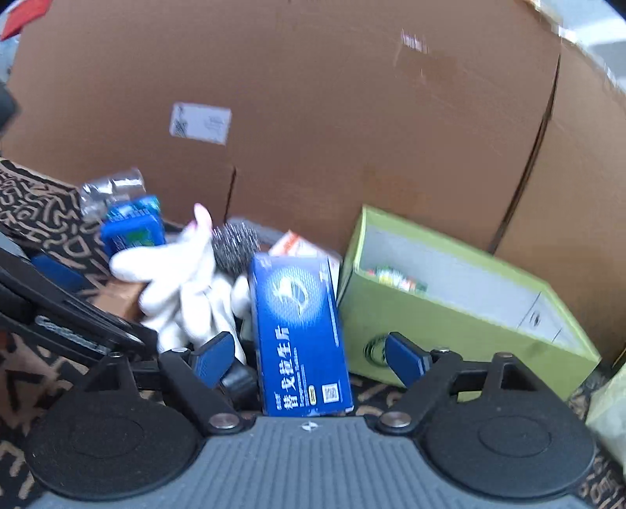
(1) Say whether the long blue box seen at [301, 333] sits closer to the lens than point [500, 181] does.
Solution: Yes.
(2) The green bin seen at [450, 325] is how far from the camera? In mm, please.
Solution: Around 203 millimeters.
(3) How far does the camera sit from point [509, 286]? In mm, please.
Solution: Around 332 millimeters.
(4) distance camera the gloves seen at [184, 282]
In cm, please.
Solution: Around 20.6 centimeters.
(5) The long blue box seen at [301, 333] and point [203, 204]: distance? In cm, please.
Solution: Around 25.5 centimeters.
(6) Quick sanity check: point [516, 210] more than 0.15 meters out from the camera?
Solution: Yes.
